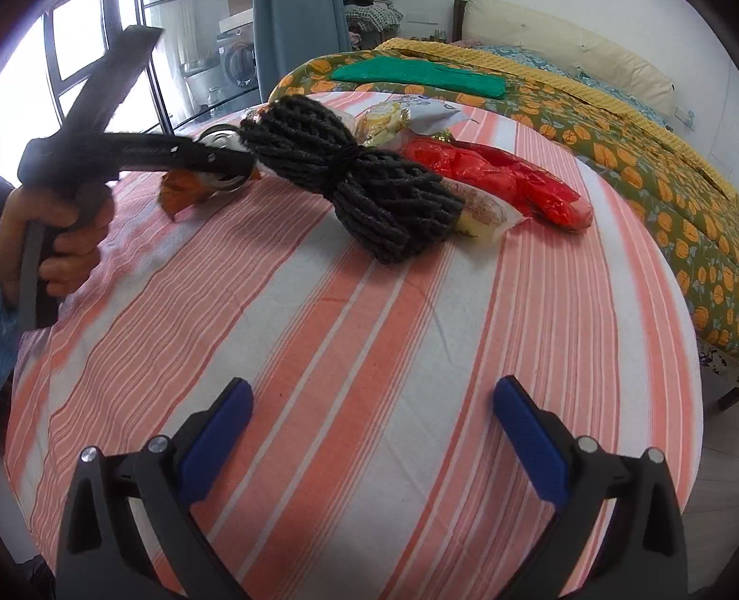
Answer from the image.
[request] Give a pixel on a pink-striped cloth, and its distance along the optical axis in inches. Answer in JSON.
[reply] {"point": [371, 322], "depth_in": 5.2}
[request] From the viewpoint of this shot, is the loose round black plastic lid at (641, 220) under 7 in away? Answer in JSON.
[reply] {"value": null}
